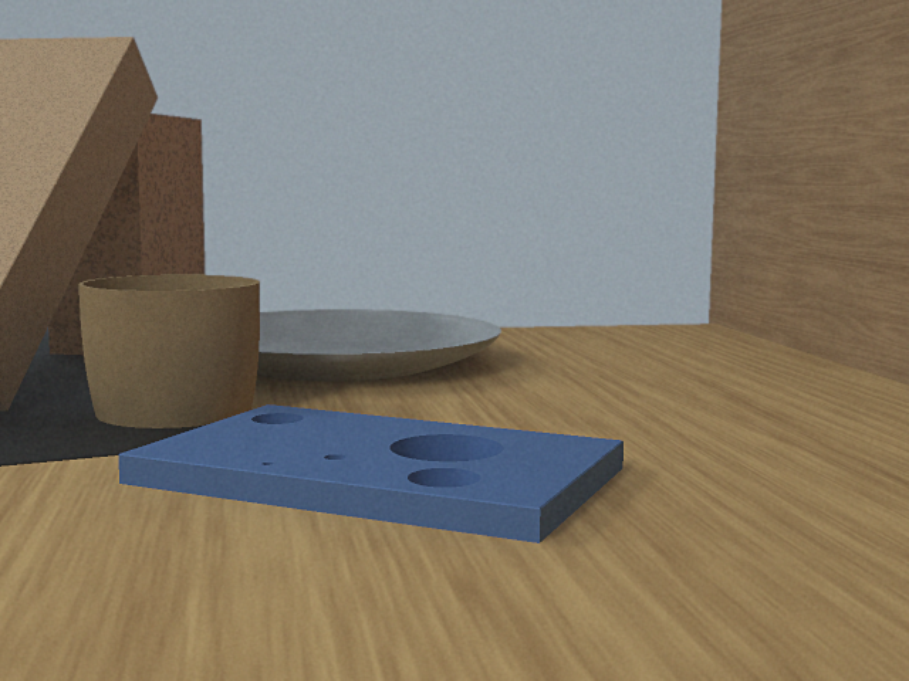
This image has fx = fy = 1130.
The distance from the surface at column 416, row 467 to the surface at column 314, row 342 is 358mm.
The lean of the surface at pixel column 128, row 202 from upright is 0°.
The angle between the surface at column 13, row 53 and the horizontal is 42°.
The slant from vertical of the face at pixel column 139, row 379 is 6°.
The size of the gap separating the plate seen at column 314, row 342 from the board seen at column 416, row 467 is 82mm.
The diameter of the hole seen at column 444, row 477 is 26mm.
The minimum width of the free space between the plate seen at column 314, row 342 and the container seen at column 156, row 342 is 22mm.
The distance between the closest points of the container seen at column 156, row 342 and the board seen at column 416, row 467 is 22mm.
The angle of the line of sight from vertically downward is 82°.
